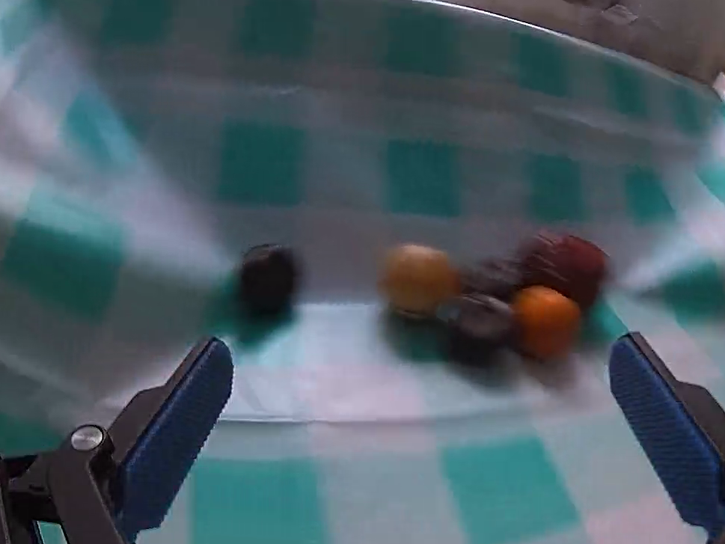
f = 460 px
[request] Is the x-value of the dark red fruit at (566, 264) larger than that of the yellow-orange fruit at (417, 278) in the image?
[reply] yes
[request] Which would be the incorrect pick if the instruction was 'take the one on the right in this view', the dark red fruit at (566, 264) or the yellow-orange fruit at (417, 278)?
[reply] the yellow-orange fruit
